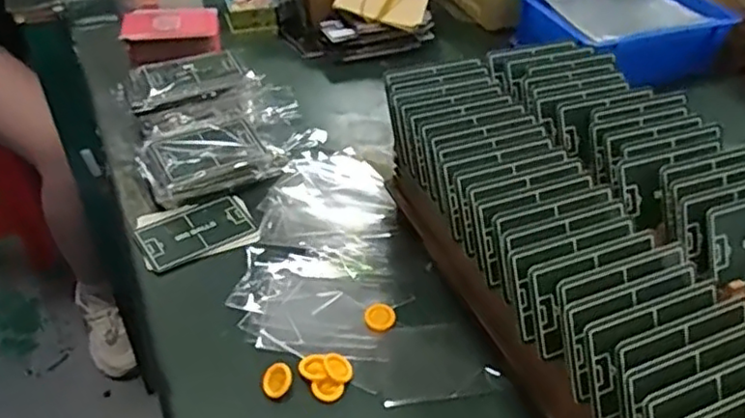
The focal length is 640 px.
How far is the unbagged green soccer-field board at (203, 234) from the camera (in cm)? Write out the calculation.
Edge pixels: (138, 250), (250, 213)
Real size ≈ 9.2 cm
Size in the image = √((250 − 138)² + (250 − 213)²) = 118 px
Depth = focal length × real size / size in the image = 640 × 9.2 / 118 = 49.9 cm
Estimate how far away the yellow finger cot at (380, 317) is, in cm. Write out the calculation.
Edge pixels: (363, 317), (396, 317)
Real size ≈ 2.3 cm
Size in the image = 396 − 363 = 33 px
Depth = focal length × real size / size in the image = 640 × 2.3 / 33 = 44.6 cm
